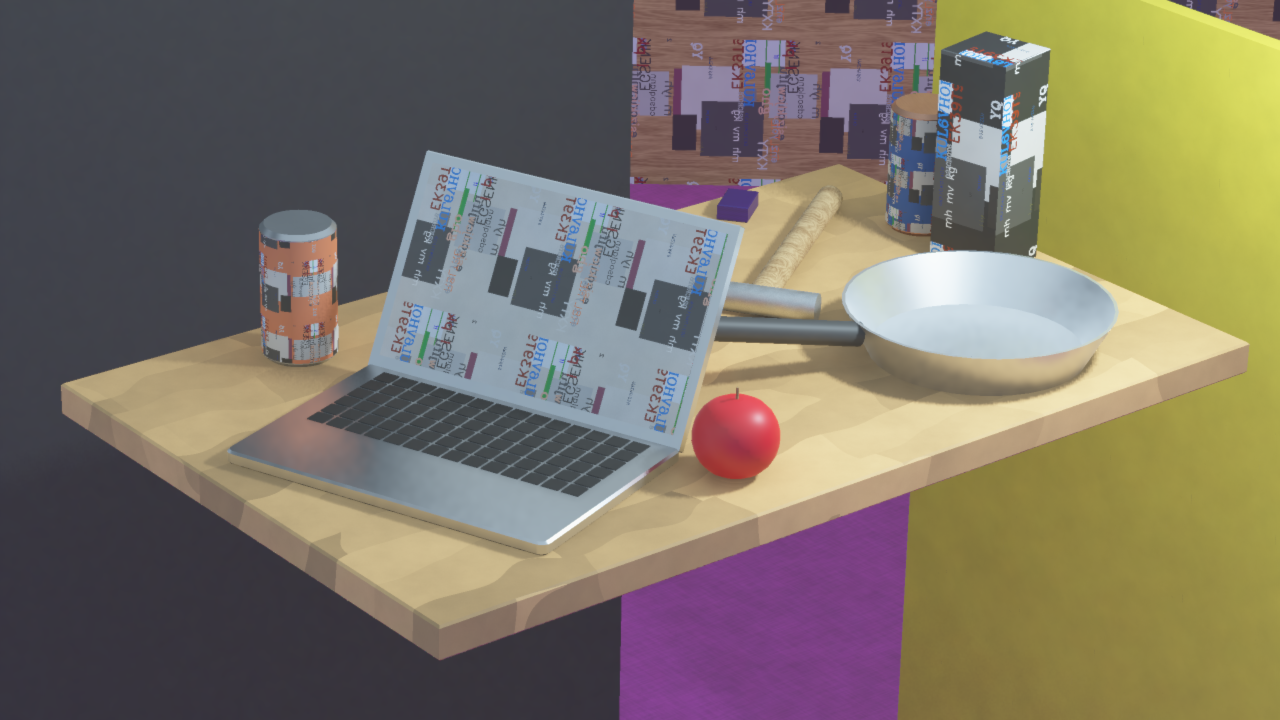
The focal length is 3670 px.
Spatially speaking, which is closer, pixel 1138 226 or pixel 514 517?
pixel 514 517

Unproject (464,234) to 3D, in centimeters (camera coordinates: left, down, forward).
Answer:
(14.8, -10.6, 310.3)

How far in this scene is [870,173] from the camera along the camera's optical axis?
6.085m

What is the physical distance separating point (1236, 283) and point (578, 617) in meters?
0.982

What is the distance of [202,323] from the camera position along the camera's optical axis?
3614 millimetres

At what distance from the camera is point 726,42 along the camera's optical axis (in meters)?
5.992

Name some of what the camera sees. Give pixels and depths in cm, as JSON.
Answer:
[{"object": "block", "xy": [737, 205], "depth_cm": 346.8}, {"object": "pan", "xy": [959, 321], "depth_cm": 325.6}]

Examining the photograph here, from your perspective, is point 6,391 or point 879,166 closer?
point 6,391

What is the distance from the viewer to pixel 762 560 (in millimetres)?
4854

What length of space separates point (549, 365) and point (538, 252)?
97mm

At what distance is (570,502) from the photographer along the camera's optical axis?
9.489ft

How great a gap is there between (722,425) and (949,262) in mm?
446

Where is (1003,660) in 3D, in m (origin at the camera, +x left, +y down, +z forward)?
(-0.377, 0.312, 3.814)

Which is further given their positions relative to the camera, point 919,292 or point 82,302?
point 82,302

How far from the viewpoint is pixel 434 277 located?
311.0 cm

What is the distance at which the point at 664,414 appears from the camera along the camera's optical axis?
2995 millimetres

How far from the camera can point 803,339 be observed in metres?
3.120

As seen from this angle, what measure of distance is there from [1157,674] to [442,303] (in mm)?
933
